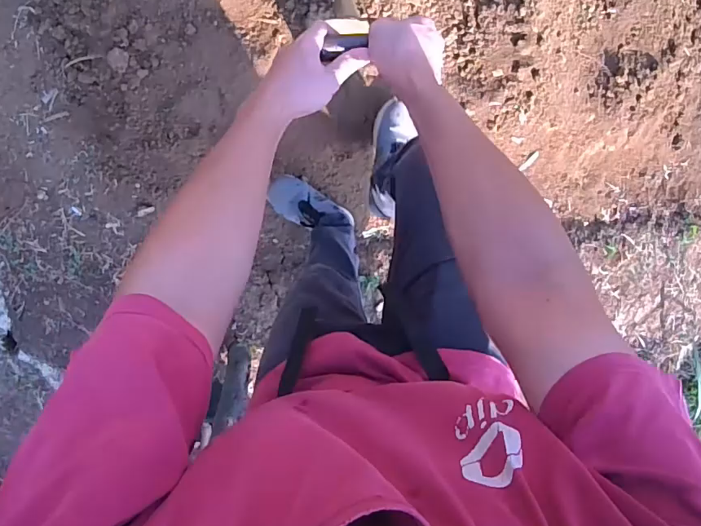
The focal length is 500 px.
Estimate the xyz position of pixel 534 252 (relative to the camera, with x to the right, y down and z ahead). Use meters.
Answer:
(0.132, -0.005, 0.341)

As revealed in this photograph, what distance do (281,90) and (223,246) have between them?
0.593 feet

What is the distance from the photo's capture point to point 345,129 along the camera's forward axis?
3.931 feet

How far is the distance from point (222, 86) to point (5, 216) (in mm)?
771

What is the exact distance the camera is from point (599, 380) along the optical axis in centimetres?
26.4

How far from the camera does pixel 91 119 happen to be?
3.705ft

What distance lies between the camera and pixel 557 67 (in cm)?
110.4

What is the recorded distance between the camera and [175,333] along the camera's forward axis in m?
0.29

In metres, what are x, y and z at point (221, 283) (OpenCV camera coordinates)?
(-0.095, 0.016, 0.362)

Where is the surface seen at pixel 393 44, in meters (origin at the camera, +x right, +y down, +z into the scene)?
(0.050, -0.218, 0.475)

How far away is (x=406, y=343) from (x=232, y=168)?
301mm

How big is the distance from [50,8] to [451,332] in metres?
1.21

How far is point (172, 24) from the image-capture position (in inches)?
39.37

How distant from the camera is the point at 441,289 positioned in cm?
61.1

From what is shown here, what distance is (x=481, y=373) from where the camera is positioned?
531 mm

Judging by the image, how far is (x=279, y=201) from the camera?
128.3cm
